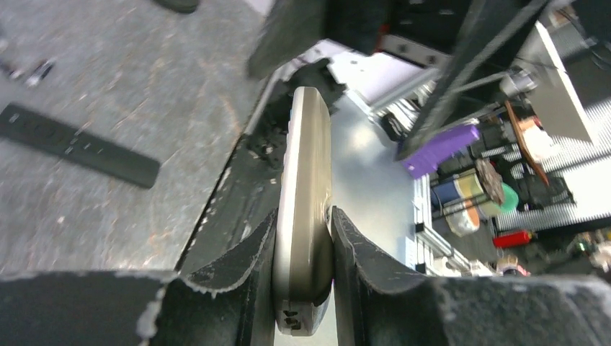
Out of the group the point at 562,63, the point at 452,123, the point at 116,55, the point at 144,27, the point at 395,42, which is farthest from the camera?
the point at 562,63

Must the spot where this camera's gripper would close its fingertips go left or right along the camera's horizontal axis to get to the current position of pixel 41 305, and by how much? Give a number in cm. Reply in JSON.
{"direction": "left", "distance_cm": 2.6}

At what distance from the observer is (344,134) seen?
28.87 inches

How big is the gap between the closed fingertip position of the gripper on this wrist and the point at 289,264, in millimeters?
48

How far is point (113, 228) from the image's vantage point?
336 millimetres

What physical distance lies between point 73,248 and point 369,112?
0.732 m

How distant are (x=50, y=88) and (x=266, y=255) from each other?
1.289 feet

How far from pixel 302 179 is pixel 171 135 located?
355 millimetres

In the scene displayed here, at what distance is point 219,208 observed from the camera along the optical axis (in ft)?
1.425

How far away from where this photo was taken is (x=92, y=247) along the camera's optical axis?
12.47 inches

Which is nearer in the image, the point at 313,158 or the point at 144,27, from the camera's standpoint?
the point at 313,158

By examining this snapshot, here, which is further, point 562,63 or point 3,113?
point 562,63

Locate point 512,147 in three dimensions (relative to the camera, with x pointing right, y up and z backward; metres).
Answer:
(2.362, 0.300, -3.593)

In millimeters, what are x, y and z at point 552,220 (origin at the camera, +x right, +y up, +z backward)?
(2847, -553, -3601)

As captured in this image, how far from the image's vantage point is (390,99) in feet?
2.763

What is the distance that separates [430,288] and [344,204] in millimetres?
605

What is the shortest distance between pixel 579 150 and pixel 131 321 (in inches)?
177.55

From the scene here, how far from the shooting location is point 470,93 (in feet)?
0.560

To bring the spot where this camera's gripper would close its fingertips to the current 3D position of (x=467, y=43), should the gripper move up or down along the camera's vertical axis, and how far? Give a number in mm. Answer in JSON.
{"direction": "up", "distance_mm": 75}

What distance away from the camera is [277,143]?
0.549 metres

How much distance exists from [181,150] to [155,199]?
8.1cm

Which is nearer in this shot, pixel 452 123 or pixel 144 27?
pixel 452 123

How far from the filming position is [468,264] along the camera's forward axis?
2.908ft

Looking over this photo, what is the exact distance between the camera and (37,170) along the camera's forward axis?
12.11 inches

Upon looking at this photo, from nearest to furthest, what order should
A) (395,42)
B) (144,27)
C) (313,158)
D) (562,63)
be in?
(313,158), (395,42), (144,27), (562,63)

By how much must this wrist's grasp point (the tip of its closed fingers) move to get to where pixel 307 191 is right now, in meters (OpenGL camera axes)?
(0.001, 0.012, 0.026)

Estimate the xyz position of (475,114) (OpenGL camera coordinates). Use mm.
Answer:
(92, 32, -171)
